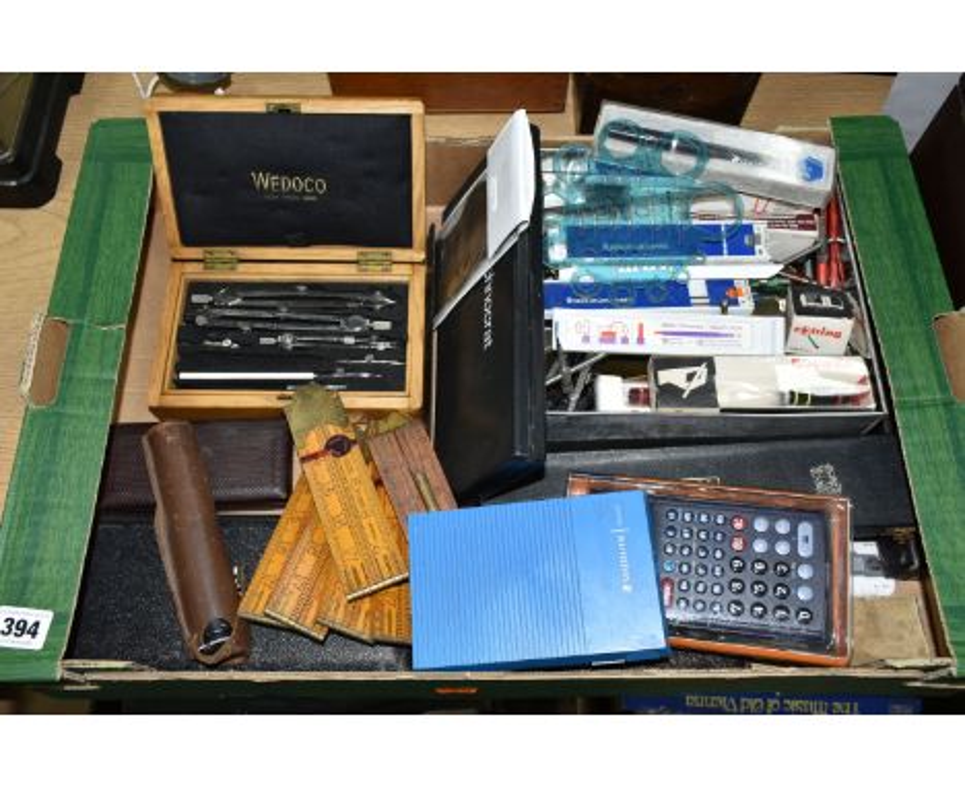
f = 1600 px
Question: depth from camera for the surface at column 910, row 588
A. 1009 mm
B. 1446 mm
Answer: A.

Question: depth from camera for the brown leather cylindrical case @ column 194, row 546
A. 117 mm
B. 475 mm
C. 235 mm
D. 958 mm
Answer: D.

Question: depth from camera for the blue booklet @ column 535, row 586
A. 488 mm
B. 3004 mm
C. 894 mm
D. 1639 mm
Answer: C.

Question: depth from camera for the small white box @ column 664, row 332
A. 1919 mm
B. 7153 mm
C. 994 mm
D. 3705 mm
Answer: C.

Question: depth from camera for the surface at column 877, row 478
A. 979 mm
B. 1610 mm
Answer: A.

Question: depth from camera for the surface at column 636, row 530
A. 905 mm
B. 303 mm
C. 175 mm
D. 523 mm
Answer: A.

